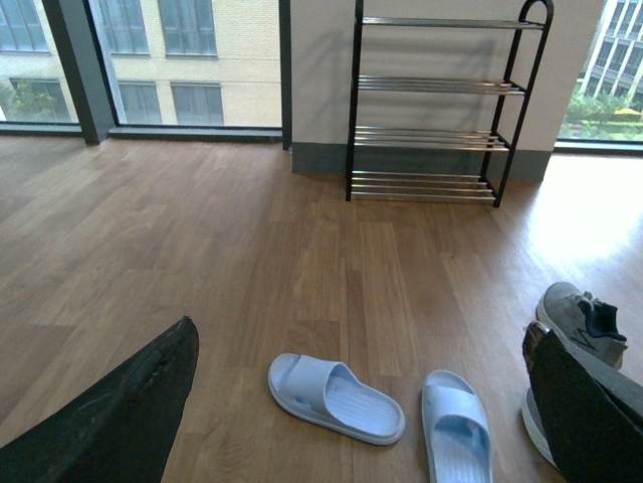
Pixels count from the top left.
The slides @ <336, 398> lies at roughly 64.1 centimeters from the camera.
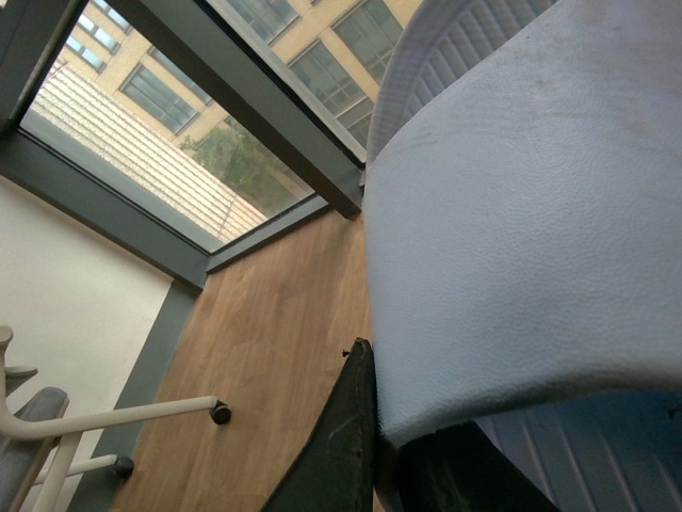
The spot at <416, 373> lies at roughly 7.0 centimeters from the camera.
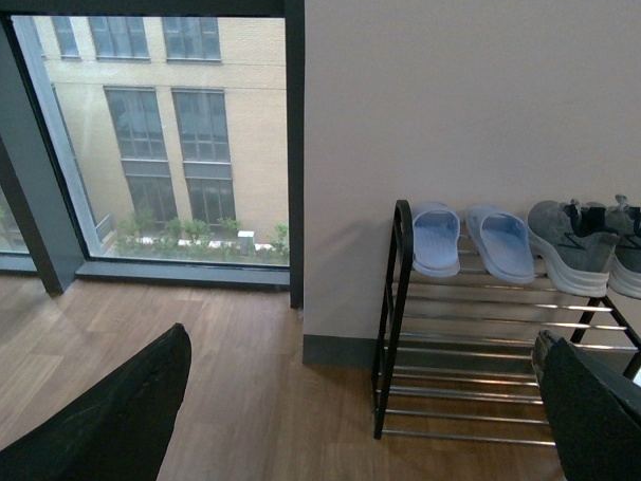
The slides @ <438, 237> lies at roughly 73.0 centimeters from the camera.
